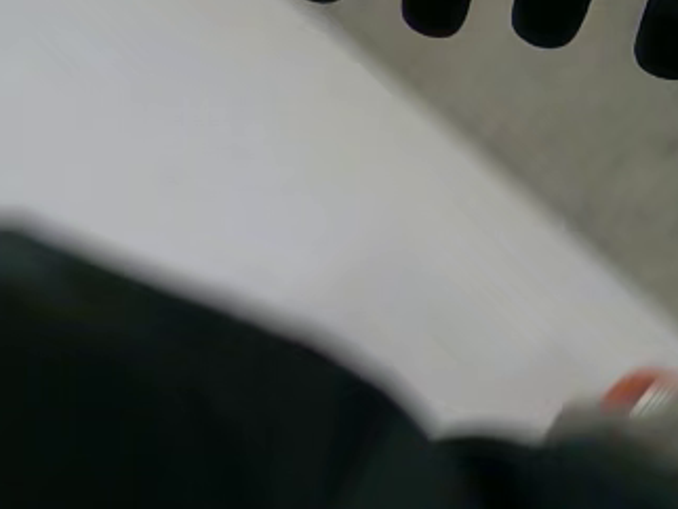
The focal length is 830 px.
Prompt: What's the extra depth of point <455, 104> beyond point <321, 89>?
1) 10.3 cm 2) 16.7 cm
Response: 1) 10.3 cm

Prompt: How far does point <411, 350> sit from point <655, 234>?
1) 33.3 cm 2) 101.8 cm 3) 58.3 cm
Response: 1) 33.3 cm

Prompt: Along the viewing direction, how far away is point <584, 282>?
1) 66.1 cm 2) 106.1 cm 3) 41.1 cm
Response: 1) 66.1 cm

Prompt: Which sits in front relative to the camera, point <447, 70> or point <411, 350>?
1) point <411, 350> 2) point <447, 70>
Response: 1) point <411, 350>

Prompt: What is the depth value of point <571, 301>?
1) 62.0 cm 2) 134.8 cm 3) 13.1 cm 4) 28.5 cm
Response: 1) 62.0 cm

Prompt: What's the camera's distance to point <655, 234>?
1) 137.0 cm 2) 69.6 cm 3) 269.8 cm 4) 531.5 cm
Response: 2) 69.6 cm

